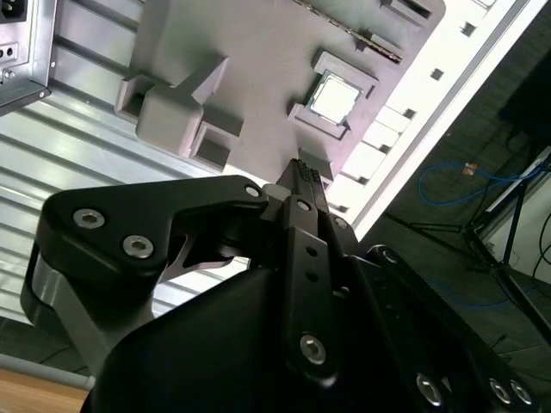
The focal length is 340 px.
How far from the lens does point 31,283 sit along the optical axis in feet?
0.272

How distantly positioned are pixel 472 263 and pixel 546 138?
684mm

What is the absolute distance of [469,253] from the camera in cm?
145.7

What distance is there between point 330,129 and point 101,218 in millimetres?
264

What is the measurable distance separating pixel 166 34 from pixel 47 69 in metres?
0.112

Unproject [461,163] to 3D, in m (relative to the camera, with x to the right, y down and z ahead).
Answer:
(0.696, -0.155, 1.258)

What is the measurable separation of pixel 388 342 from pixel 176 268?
61 mm

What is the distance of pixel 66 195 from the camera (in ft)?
0.254

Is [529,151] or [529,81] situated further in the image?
[529,151]

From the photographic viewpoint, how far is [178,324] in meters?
0.064

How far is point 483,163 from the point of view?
4.111ft

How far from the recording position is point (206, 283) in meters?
0.443

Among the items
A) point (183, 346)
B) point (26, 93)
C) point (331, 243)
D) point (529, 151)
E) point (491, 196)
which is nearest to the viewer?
point (183, 346)

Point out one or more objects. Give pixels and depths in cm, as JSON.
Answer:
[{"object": "cpu", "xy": [335, 96], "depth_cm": 29.3}]

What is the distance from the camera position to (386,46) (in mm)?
261

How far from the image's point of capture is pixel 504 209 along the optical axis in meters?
1.238

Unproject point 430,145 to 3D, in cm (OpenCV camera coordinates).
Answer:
(15.5, -5.8, 33.6)

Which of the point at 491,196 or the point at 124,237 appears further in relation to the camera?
the point at 491,196
